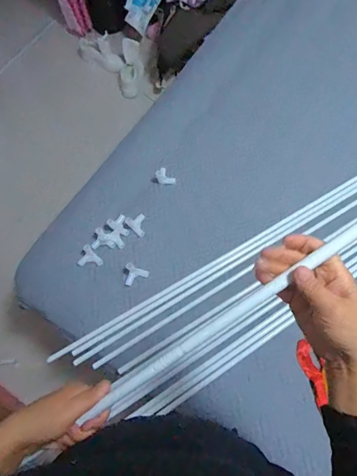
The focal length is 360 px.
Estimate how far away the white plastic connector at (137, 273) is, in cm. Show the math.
Edges: (125, 272), (149, 272)
True span ≈ 6.6 cm
Apparent span = 149 − 125 = 24 px
Depth = focal length × true span / apparent span = 360 × 6.6 / 24 = 99.0 cm
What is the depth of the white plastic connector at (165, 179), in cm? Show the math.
Edges: (154, 178), (175, 178)
True span ≈ 6.5 cm
Apparent span = 175 − 154 = 21 px
Depth = focal length × true span / apparent span = 360 × 6.5 / 21 = 111.4 cm
